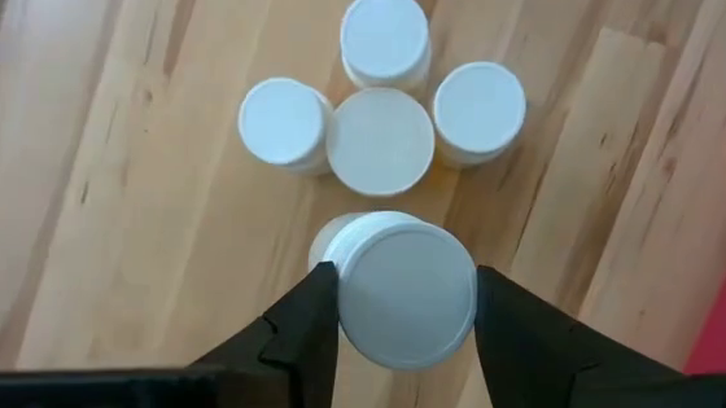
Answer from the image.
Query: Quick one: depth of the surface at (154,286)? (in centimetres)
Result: Close to 25.7 cm.
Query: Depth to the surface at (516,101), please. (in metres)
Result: Around 0.162 m.
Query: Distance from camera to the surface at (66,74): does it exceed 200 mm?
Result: yes
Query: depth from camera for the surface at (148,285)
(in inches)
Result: I'd say 10.1 in.
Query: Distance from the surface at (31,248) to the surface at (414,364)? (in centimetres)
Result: Best guess: 27.8 cm.
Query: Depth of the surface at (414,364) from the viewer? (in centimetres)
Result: About 9.7 cm.
